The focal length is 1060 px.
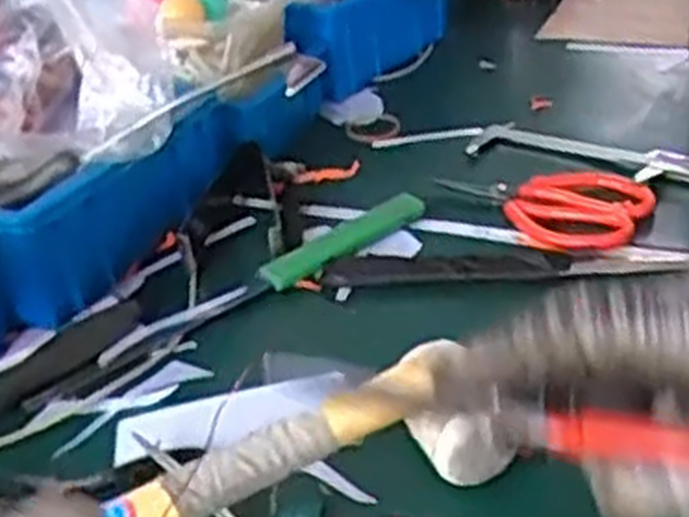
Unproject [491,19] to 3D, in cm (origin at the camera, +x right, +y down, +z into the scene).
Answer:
(15.2, -24.8, 109.4)

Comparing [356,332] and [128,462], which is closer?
[128,462]

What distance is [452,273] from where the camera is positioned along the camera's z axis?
2.230 feet

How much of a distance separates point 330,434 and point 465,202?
292 millimetres

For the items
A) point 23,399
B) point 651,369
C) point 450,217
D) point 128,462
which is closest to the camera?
point 651,369

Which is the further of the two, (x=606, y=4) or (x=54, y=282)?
(x=606, y=4)

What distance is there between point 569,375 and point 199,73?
1.912 feet

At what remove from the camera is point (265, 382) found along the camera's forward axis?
655 mm

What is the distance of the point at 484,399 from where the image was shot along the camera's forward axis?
290 mm

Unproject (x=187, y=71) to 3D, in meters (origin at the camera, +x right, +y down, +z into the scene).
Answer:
(-0.110, -0.138, 0.823)

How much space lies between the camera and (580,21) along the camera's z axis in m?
1.082

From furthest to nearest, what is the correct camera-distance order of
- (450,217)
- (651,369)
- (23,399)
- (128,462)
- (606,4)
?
(606,4) > (450,217) > (23,399) > (128,462) > (651,369)

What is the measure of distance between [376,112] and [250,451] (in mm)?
454

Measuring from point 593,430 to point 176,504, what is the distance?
26.6 cm

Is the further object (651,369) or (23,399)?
(23,399)

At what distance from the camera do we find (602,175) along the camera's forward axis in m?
0.755

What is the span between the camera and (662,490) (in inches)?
10.24

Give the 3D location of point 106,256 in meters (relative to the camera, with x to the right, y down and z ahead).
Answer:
(-0.144, -0.002, 0.723)

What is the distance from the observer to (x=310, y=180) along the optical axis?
81.1 centimetres

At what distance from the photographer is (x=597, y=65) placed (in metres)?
0.969

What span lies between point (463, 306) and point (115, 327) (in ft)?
0.680

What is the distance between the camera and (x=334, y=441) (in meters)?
0.504

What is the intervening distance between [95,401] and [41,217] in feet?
0.356
